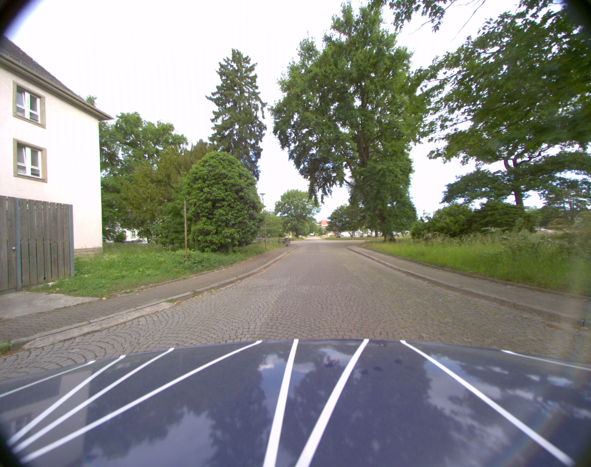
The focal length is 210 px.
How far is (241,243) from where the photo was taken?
13682mm

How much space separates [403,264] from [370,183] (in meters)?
12.5

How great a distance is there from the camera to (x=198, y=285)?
7251 mm

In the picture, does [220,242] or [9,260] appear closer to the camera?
[9,260]

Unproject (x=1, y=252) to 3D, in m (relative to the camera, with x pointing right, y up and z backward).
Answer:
(-7.52, -0.41, -5.29)

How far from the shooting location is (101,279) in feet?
21.0

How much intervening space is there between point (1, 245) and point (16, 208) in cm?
105

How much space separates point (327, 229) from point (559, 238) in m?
63.5

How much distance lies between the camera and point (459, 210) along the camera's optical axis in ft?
54.7

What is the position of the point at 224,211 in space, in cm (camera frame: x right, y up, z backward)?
(-429, 142, -1237)

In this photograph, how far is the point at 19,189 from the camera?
1232cm

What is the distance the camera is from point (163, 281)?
6.99 metres

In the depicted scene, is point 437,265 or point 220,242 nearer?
point 437,265

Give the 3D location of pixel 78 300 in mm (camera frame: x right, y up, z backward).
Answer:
(-5687, -1678, -5402)

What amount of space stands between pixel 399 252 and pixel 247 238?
9729mm

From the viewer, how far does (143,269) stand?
7.87 meters

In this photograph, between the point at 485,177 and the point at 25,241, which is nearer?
the point at 25,241

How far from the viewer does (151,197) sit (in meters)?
19.2

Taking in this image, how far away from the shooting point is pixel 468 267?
7.64 metres

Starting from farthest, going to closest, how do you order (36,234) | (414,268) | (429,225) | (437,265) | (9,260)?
(429,225) > (414,268) > (437,265) > (36,234) > (9,260)

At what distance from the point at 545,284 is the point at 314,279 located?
6.17m

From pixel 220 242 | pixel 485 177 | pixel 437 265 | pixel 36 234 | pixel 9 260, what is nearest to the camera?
pixel 9 260

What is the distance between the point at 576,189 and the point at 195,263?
31.7m
